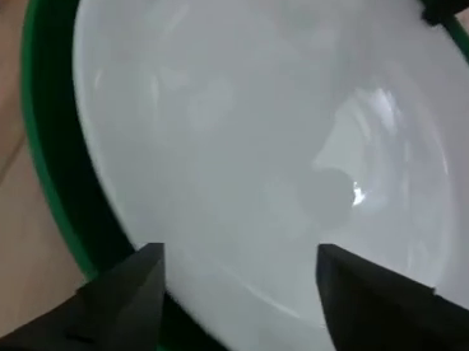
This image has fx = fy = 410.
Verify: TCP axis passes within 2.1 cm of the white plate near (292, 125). No.
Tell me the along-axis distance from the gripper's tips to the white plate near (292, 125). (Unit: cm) About 11.8 cm.
